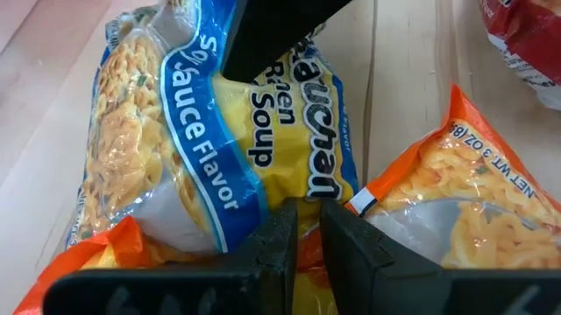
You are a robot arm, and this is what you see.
(1) Estimate how much forward motion is left before the fingertips come level with the packet at (522,21).
Solution: 0.9 in
(2) Lateral offset, tool tip to the packet at (522,21)?
Solution: 3.2 in right
(3) in my own camera frame should I move up or down so I'm pointing straight at the packet at (522,21)
Solution: up
